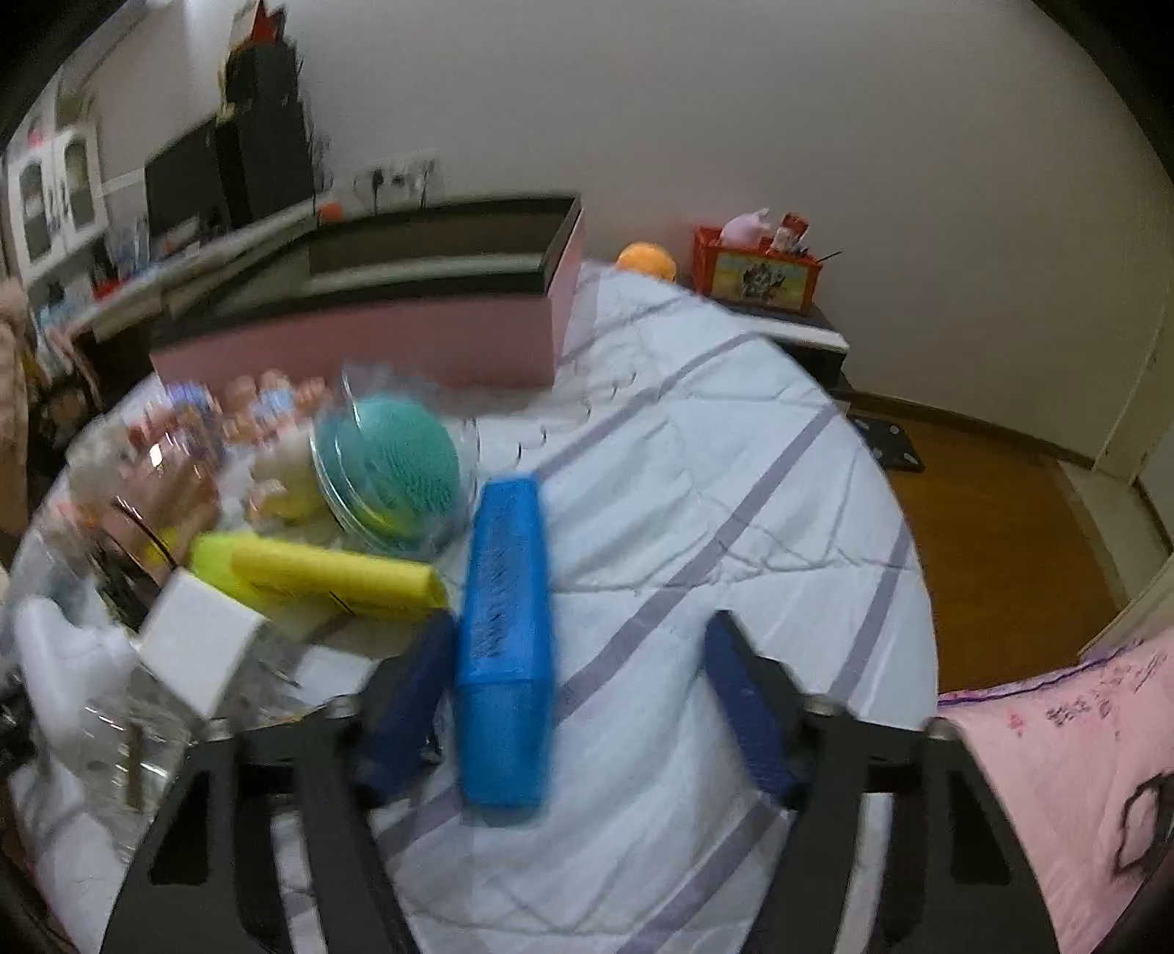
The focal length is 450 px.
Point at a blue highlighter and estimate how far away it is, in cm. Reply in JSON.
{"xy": [507, 643], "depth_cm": 10.8}
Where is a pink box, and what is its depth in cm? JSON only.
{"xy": [454, 293], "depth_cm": 17.5}
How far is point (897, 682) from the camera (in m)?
0.105
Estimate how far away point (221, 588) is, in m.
0.113
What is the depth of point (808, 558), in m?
0.138
